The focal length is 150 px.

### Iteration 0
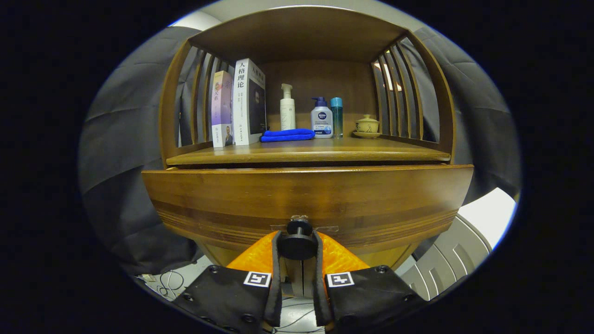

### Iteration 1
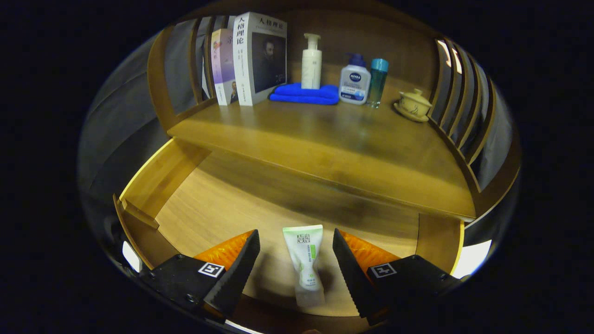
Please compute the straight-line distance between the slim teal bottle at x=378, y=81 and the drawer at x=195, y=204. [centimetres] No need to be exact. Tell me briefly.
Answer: Approximately 45 centimetres.
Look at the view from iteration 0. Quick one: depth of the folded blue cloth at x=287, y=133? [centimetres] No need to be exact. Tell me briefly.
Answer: 37 centimetres or so.
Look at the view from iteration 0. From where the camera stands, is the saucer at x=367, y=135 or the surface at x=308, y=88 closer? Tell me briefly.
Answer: The saucer at x=367, y=135 is closer to the camera.
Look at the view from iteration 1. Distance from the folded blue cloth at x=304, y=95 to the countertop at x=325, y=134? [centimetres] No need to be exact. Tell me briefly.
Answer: ~14 centimetres
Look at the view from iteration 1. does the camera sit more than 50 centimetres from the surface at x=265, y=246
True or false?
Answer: false
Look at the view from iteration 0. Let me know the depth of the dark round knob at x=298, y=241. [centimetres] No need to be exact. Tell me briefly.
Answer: Somewhere near 11 centimetres.
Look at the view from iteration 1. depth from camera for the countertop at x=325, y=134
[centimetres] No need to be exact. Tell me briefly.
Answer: It's 18 centimetres away.
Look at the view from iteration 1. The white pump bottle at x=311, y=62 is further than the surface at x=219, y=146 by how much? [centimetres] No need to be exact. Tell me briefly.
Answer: That's about 7 centimetres.
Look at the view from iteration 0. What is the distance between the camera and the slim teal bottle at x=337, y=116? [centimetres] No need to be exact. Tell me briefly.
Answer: I'd estimate 41 centimetres.
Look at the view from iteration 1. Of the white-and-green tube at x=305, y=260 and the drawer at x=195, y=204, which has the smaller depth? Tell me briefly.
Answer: That would be the white-and-green tube.
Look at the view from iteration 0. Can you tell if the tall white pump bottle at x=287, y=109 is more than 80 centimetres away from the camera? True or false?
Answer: false
